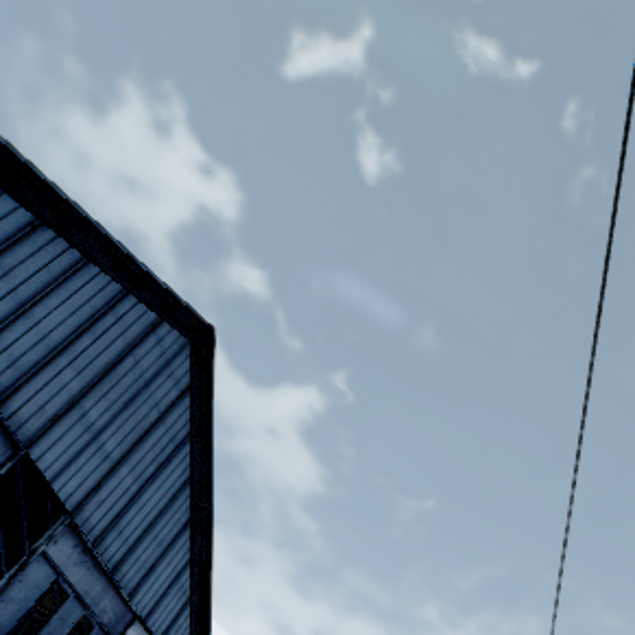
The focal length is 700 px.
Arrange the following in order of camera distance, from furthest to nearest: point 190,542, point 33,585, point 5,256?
point 190,542 → point 33,585 → point 5,256

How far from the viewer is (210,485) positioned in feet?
69.7

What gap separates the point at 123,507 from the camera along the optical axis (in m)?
18.5

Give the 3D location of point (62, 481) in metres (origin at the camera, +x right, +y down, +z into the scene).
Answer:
(-6.11, 4.00, 16.65)

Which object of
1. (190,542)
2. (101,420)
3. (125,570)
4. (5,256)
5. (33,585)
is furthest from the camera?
(190,542)

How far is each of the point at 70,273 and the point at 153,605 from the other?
402 inches

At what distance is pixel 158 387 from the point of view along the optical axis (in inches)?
756

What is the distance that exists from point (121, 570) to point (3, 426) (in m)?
6.07

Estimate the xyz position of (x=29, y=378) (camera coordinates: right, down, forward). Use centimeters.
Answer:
(-624, 147, 1563)

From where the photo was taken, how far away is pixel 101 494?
1780 centimetres

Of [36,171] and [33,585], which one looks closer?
[36,171]

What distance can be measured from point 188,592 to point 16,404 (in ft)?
31.2

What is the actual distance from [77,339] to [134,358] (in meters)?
1.91

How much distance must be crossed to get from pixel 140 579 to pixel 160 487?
2.75 metres

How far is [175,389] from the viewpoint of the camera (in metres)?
19.8

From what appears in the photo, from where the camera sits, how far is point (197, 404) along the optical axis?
20.8m

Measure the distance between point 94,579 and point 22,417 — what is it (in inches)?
199

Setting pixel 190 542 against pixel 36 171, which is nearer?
pixel 36 171

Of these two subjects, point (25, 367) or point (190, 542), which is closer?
point (25, 367)

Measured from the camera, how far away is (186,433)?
20486 millimetres

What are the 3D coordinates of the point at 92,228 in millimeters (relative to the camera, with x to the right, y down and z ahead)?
(-4924, -1748, 16492)

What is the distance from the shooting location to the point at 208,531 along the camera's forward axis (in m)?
21.6

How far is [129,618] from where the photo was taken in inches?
748
